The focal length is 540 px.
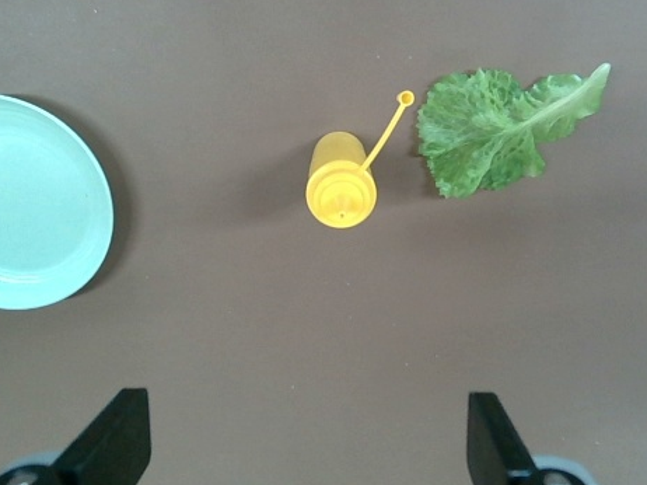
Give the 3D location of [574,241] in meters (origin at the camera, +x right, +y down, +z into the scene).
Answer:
(0.249, -0.001, 0.524)

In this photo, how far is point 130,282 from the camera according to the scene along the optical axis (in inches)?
21.31

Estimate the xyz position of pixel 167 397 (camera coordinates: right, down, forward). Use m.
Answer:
(-0.163, 0.161, 0.587)

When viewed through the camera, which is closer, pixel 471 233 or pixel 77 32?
pixel 77 32

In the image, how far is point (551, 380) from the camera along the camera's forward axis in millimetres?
579

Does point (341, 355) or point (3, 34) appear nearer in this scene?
point (3, 34)

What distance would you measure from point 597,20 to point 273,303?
15.70 inches

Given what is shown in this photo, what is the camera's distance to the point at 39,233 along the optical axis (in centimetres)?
51.7

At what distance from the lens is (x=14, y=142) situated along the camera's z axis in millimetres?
487

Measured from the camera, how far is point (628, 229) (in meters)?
0.519

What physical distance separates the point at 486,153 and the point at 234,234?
246 mm

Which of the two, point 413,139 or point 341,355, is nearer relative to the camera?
point 413,139

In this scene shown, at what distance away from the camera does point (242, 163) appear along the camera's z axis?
0.500 metres

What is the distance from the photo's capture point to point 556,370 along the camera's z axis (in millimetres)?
574

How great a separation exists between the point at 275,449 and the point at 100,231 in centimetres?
29.9

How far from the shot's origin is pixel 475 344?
0.564 m

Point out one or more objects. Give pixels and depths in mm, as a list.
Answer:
- round mint green plate (0,201): 507 mm

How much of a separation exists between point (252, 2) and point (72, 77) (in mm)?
173
